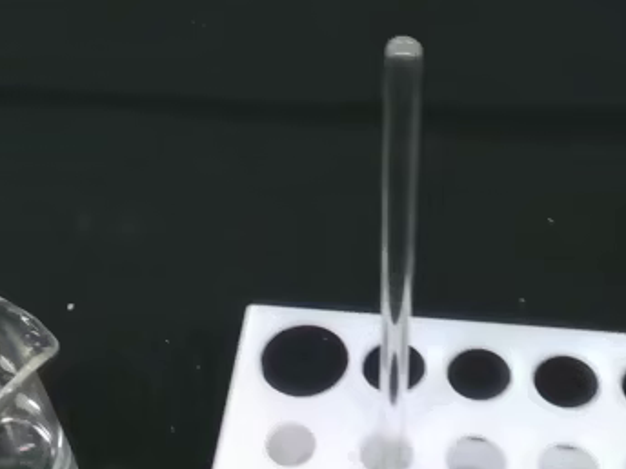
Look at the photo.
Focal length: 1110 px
Question: Camera-to-spot at column 424, row 299 range? No need to be exact.
Answer: Maybe 20 inches.

Question: Camera-to-spot at column 275, row 242 range? No need to be exact.
Answer: Maybe 21 inches.

Question: Camera-to-spot at column 46, row 369 range? No need to be exact.
Answer: Maybe 19 inches.

Question: Camera-to-spot at column 59, row 2 range? No need to be exact.
Answer: Maybe 26 inches.

